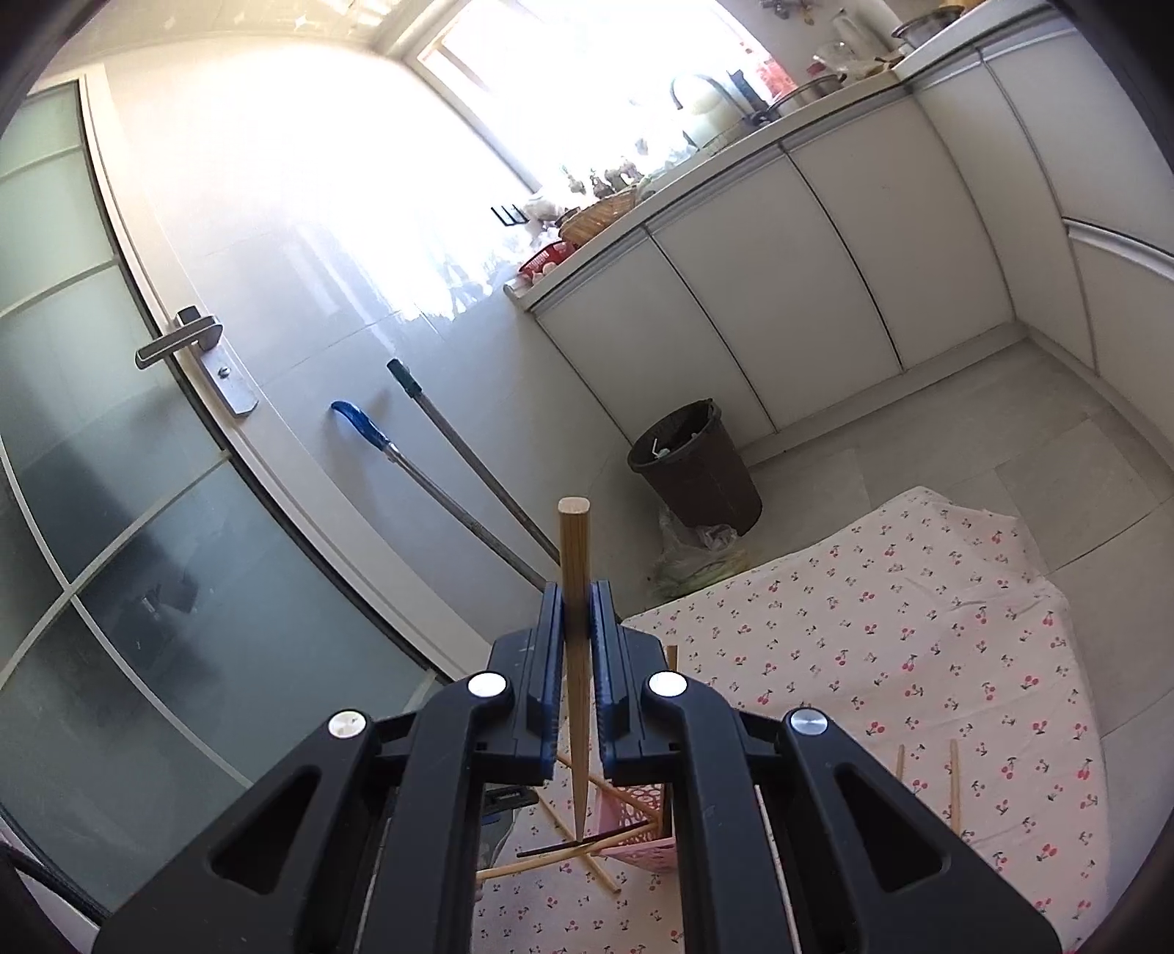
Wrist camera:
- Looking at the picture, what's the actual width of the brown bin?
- 220 millimeters
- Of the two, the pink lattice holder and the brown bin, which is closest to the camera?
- the pink lattice holder
